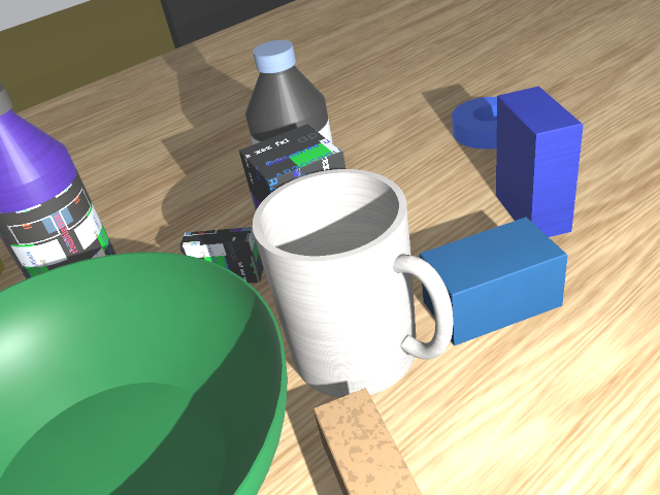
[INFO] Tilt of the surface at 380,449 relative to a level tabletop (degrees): 0
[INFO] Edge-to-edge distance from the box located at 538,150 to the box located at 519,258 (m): 0.03
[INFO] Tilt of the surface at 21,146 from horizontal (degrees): 59
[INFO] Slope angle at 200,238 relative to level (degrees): 1
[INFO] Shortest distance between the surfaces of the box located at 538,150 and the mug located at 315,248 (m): 0.12
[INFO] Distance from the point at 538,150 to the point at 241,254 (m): 0.23
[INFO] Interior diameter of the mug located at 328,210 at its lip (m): 0.08
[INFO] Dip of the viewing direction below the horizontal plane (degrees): 38
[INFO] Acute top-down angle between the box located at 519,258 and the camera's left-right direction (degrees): 19
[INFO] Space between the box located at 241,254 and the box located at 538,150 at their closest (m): 0.21
